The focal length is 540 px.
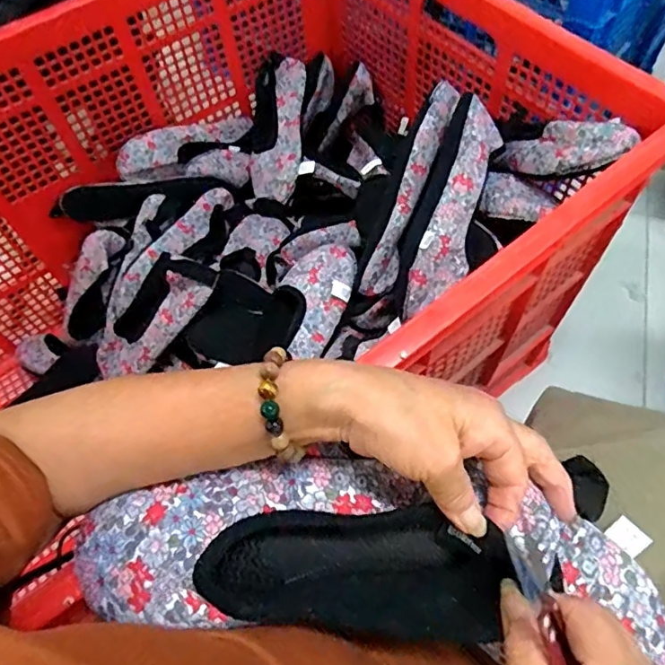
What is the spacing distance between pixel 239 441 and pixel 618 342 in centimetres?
97.3

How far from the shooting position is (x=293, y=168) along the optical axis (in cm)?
91.7

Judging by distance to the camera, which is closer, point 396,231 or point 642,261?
point 396,231

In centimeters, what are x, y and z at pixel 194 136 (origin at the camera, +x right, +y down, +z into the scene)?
(-23.1, -32.8, 90.0)

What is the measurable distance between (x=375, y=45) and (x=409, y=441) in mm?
853

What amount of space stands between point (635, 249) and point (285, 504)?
1097 mm

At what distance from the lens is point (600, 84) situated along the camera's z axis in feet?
2.05

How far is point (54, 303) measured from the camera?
3.341ft

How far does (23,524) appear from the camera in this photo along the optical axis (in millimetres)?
265

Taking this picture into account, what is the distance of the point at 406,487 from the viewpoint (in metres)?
0.31

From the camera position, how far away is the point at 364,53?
935 mm

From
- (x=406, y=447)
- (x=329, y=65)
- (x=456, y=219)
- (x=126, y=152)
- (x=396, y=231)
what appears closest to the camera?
(x=406, y=447)

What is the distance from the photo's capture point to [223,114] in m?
0.96

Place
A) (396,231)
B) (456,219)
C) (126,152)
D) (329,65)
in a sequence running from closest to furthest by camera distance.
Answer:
(456,219), (396,231), (126,152), (329,65)

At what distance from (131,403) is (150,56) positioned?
71.8 centimetres

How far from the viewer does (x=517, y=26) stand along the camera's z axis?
65.9 centimetres

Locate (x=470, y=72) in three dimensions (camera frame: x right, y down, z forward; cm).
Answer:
(20.1, -37.8, 77.9)

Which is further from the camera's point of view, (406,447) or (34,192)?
(34,192)

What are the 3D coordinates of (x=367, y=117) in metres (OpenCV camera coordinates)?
(0.066, -0.404, 1.008)

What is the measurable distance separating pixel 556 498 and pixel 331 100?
2.879 feet

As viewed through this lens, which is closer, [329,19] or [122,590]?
[122,590]

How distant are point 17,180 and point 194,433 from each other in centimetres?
73.4

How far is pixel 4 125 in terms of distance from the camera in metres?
0.75
